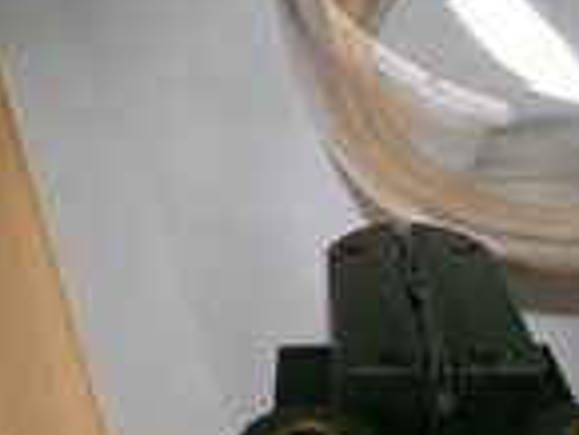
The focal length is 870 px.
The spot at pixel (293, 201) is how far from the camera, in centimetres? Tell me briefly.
The spot at pixel (293, 201) sits about 22.3 cm away.
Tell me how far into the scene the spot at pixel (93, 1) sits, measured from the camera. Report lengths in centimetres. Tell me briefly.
Close to 27.6 cm.
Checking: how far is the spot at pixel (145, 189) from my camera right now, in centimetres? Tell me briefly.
Close to 24.0 cm.
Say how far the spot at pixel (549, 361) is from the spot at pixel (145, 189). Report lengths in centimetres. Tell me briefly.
Somewhere around 17.2 cm.
